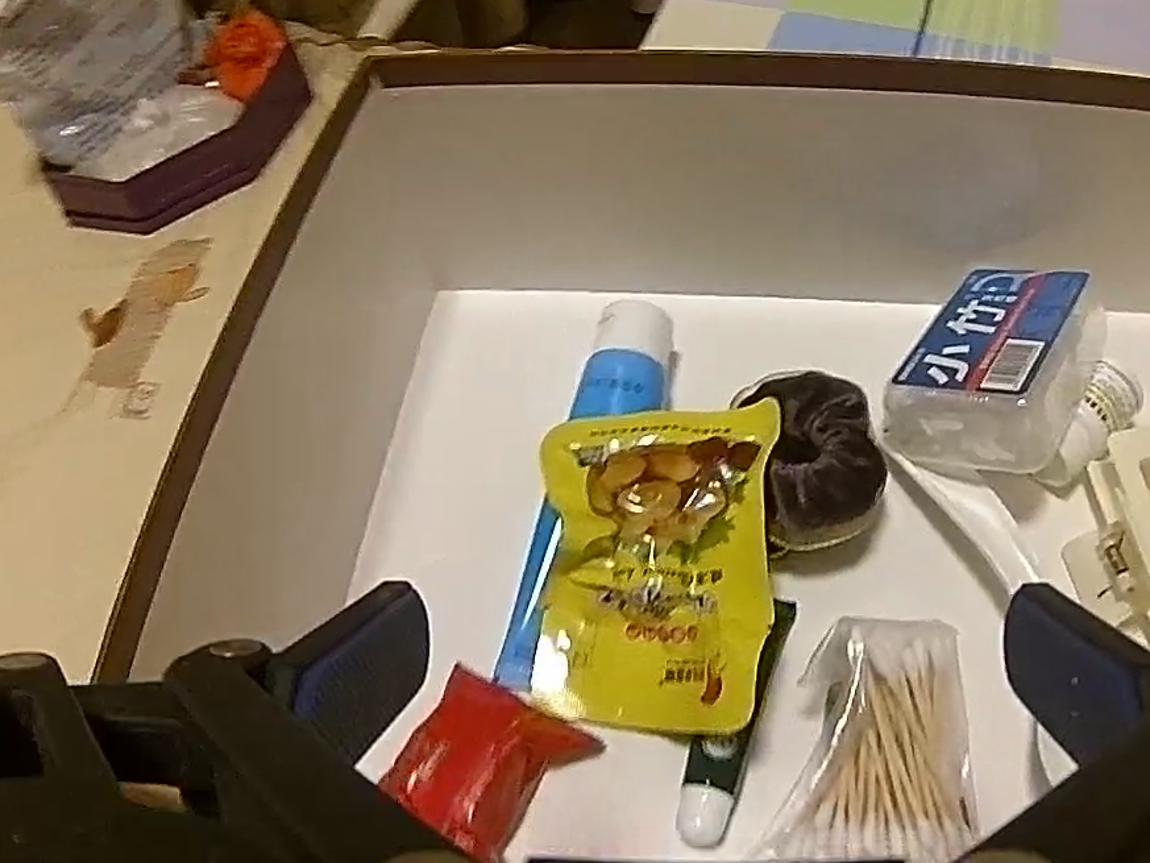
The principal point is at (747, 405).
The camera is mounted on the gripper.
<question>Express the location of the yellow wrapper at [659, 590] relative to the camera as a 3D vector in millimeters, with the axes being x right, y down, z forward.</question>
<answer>(-18, 70, 292)</answer>
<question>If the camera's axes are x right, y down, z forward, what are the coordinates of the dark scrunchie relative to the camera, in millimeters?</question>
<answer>(35, 35, 306)</answer>
